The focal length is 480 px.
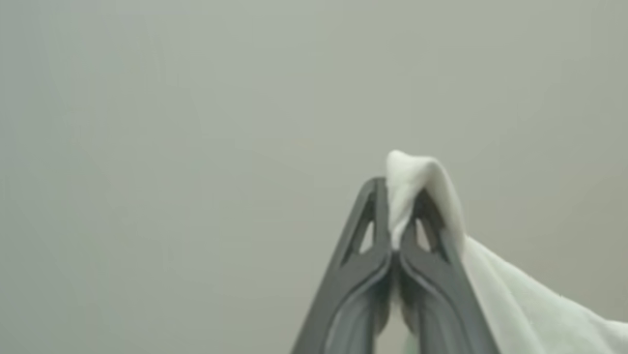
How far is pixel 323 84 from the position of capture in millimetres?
464

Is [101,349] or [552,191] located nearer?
[101,349]

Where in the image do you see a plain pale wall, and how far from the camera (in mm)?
(144,120), 467 mm

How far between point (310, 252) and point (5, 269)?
0.871 feet

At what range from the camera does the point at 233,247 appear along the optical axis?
44.9cm

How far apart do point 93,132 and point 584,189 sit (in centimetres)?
49.2

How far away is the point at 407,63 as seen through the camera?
476mm

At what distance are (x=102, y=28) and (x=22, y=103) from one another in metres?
0.102

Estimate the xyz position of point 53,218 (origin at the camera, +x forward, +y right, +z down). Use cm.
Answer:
(44.3, -22.7, 3.6)

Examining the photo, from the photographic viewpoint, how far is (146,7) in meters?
0.483

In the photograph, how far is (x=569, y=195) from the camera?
0.461 m

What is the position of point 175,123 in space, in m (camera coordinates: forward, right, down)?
(0.467, -0.130, -0.052)

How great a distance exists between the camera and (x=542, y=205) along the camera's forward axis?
0.461 meters

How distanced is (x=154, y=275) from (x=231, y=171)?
112 millimetres

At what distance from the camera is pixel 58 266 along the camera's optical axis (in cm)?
43.2

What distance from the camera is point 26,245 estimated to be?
441mm

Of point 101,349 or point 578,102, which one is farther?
point 578,102
